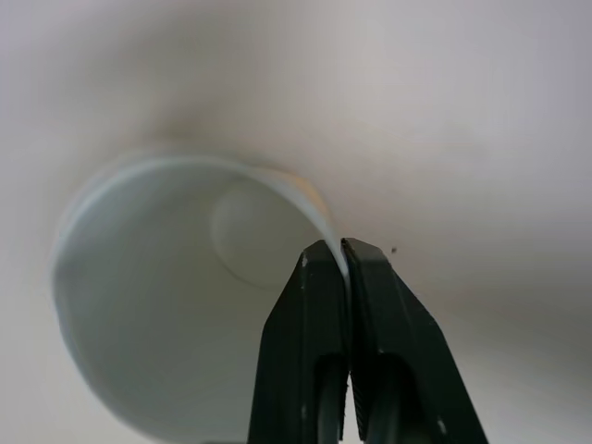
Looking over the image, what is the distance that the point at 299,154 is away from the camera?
0.16 m

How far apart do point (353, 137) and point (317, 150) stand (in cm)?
1.6

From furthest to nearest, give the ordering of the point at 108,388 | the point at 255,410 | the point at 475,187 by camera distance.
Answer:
1. the point at 475,187
2. the point at 108,388
3. the point at 255,410

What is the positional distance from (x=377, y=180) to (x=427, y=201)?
0.02 meters

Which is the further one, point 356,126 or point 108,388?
point 356,126

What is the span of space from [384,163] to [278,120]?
0.05m

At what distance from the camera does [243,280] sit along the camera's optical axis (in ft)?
0.50

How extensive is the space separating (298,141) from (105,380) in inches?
4.61

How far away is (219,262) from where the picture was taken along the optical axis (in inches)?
5.89

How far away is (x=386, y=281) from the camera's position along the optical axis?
2.77 inches

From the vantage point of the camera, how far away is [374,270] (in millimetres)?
72

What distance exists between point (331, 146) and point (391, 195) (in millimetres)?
34

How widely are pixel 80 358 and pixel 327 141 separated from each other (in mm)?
121

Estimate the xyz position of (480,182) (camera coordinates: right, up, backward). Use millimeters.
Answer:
(77, 17, -151)

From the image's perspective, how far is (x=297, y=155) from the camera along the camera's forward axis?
0.16 meters

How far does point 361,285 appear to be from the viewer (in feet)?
0.23

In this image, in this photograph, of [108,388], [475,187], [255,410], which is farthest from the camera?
[475,187]

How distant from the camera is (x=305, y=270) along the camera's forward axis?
0.07 m

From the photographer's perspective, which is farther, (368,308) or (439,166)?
(439,166)

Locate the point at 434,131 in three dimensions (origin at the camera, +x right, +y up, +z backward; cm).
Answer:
(5.7, 3.8, -15.1)

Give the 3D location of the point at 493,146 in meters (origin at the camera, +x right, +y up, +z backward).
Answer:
(0.080, 0.031, -0.147)

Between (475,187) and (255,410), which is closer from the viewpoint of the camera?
(255,410)

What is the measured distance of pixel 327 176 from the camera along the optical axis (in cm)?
16.1
